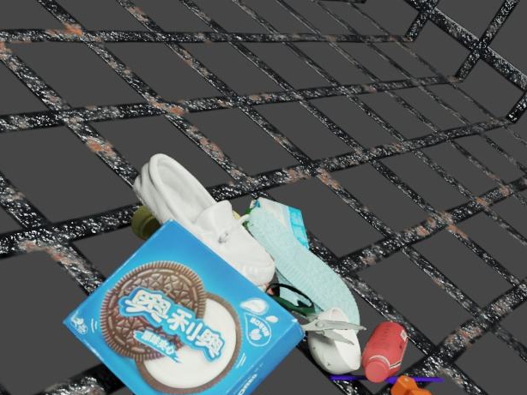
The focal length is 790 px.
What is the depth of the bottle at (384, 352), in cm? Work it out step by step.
Edges: (393, 321), (374, 382)
True size across the view ≈ 10.2 cm
Apparent size = √((393 − 374)² + (382 − 321)²) = 64 px
Distance = focal length × true size / apparent size = 790 × 10.2 / 64 = 125.9 cm
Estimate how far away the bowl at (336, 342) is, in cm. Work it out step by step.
Edges: (335, 307), (335, 374)
True size across the view ≈ 10.4 cm
Apparent size = 374 − 307 = 67 px
Distance = focal length × true size / apparent size = 790 × 10.4 / 67 = 122.6 cm
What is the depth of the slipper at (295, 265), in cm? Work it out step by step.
Edges: (246, 214), (359, 321)
True size across the view ≈ 25.9 cm
Apparent size = √((359 − 246)² + (321 − 214)²) = 156 px
Distance = focal length × true size / apparent size = 790 × 25.9 / 156 = 131.2 cm
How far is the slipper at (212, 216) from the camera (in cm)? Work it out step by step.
Edges: (141, 170), (274, 275)
True size across the view ≈ 23.7 cm
Apparent size = √((274 − 141)² + (275 − 170)²) = 169 px
Distance = focal length × true size / apparent size = 790 × 23.7 / 169 = 110.8 cm
